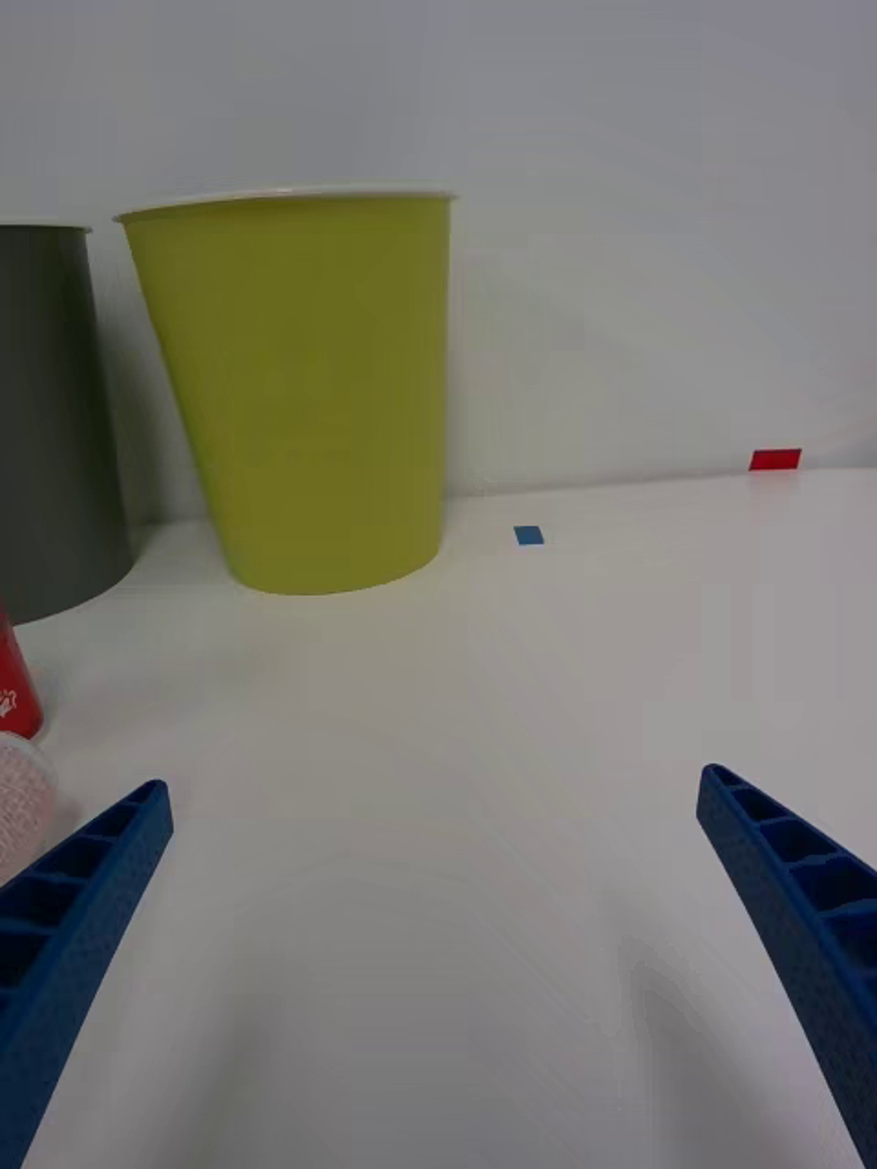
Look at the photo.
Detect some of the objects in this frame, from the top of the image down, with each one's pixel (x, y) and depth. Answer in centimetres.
1. yellow-green bucket: [302, 335]; 38.6 cm
2. dark gray bucket: [64, 532]; 45.6 cm

